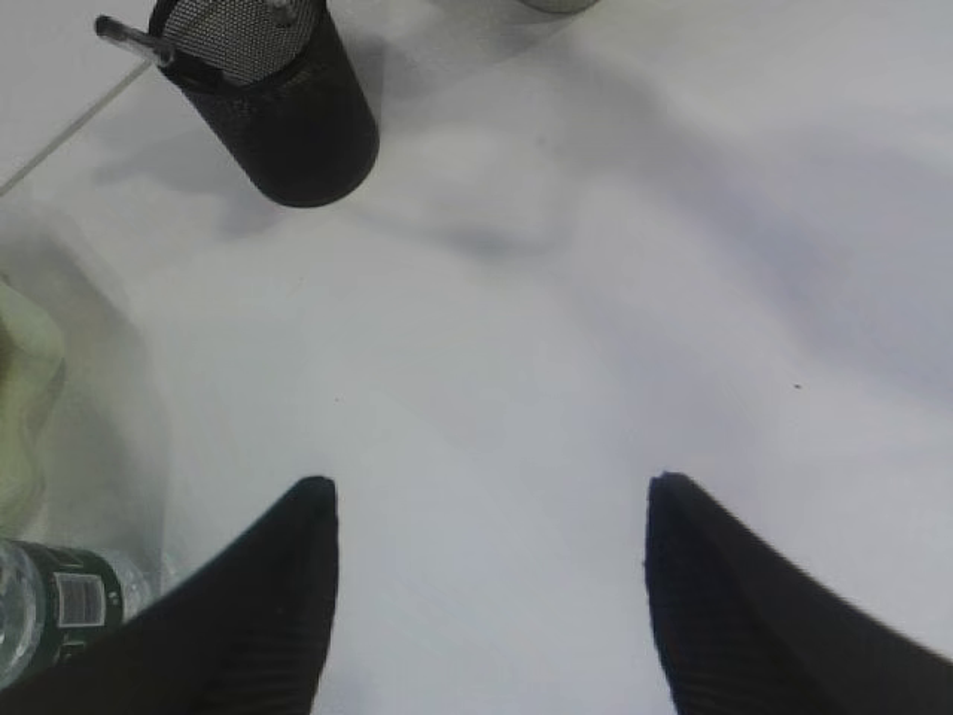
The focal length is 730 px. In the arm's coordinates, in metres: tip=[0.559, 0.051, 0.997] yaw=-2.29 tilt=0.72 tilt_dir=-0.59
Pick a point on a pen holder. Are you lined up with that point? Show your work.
Pen holder: pixel (274, 99)
Where the gripper would land if it went straight down: (535, 570)
Offset right in the picture ≈ -0.111 m
Offset up in the picture ≈ 0.195 m
Picture right, in the arm's axes = (cos(yaw), sin(yaw)) = (cos(-2.29), sin(-2.29)) = (-0.659, -0.752)
Picture up, in the arm's axes = (-sin(yaw), cos(yaw)) = (0.752, -0.659)
Move = offset right × picture right + offset up × picture up = -0.111 × (-0.659, -0.752) + 0.195 × (0.752, -0.659) = (0.220, -0.045) m
Goal = tip + move = (0.559, 0.051) + (0.220, -0.045) = (0.779, 0.006) m
Distance to move = √(0.220² + (-0.045)²) = 0.225 m
Lined up (within 0.02 m)? 0.225 ≥ 0.02, so no
